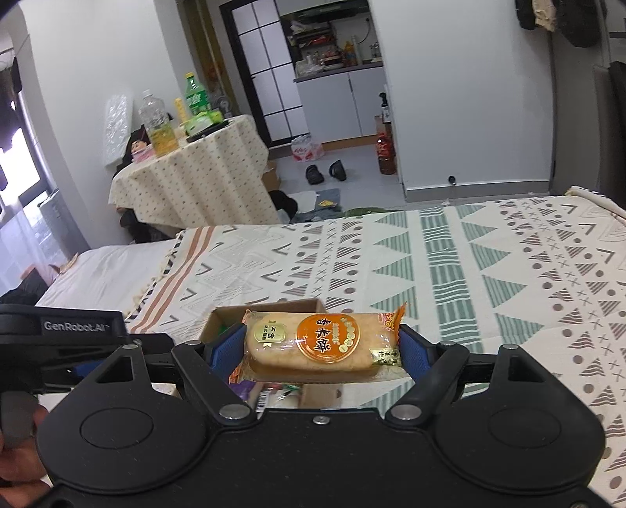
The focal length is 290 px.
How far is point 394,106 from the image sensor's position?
1319 millimetres

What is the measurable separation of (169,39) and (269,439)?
196.6 centimetres

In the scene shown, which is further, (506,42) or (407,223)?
(506,42)

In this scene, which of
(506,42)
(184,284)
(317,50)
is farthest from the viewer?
(317,50)

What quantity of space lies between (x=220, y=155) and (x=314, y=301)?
0.683m

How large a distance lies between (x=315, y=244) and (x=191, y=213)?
1.518ft

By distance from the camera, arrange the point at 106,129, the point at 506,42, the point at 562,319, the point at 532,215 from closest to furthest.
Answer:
the point at 562,319, the point at 532,215, the point at 506,42, the point at 106,129

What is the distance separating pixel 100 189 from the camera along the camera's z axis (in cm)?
129.1

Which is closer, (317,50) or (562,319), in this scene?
(562,319)

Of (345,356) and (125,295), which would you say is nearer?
(345,356)

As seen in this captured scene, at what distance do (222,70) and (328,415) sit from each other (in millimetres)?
3541

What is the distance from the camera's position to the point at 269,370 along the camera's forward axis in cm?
11.8

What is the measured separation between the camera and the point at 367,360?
0.116 metres

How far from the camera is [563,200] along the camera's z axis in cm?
49.0

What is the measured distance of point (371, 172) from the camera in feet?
6.576

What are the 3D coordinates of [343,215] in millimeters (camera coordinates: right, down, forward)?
(124, -232, 1613)

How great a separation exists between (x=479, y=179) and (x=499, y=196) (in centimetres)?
14.9

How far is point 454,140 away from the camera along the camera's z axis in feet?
4.393

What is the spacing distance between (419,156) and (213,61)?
8.590 ft

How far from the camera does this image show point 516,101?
3.593ft

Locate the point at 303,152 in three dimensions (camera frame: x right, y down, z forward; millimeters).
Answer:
(-163, -926, 2483)

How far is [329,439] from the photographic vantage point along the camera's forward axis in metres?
0.049

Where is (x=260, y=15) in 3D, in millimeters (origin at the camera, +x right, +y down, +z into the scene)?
(-647, -2578, 2272)
